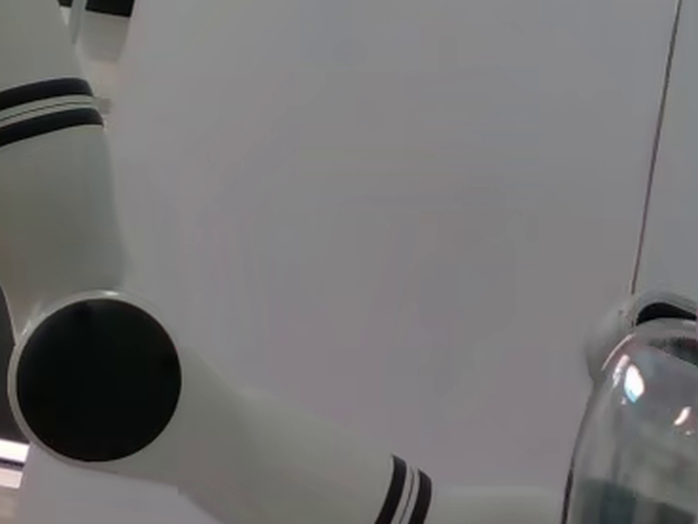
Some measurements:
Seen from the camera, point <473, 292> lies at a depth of 29.7 inches.
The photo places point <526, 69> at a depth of 30.3 inches.
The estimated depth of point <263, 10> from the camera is 31.2 inches.
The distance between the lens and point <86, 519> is 29.8 inches.
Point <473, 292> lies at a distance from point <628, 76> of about 7.0 inches.
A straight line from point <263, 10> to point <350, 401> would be 10.9 inches long.
